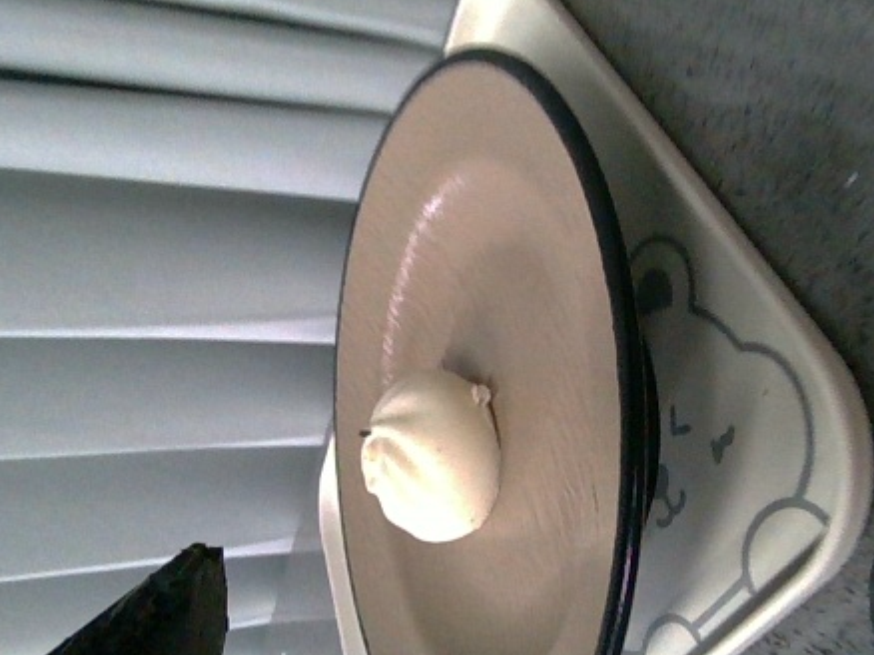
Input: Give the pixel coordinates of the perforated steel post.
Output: Not in frame
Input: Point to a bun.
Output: column 428, row 456
